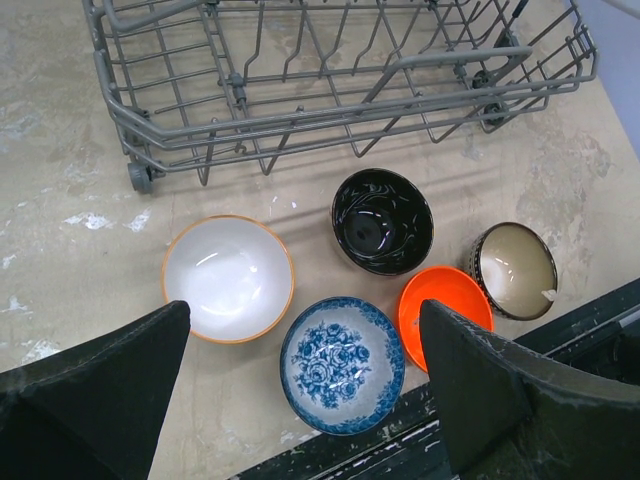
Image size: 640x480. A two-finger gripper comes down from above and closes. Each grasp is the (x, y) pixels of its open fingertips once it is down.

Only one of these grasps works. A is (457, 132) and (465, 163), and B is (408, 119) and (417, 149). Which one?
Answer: B

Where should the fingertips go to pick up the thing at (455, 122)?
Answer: [[443, 115], [453, 137]]

